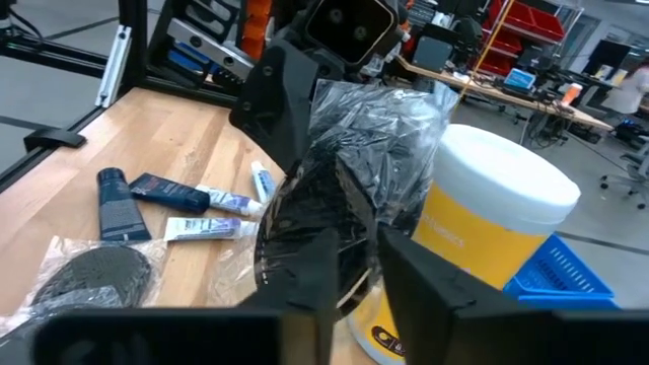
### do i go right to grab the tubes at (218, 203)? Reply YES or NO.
NO.

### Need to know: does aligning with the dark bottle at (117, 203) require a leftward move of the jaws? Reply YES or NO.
YES.

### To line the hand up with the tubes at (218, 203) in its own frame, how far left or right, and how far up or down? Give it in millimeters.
The alignment correction needed for the tubes at (218, 203) in the end effector's frame is 145 mm to the left and 110 mm down.

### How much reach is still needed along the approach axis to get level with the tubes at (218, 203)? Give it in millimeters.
The forward distance from the fingertips along the tool axis to the tubes at (218, 203) is 278 mm.

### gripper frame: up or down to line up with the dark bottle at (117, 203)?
In the gripper frame, pointing straight at the dark bottle at (117, 203) requires the gripper to move down.

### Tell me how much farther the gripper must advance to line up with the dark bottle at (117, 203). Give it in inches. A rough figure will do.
Along the gripper's pointing direction, the dark bottle at (117, 203) lies ahead of the fingertips by 9 in.

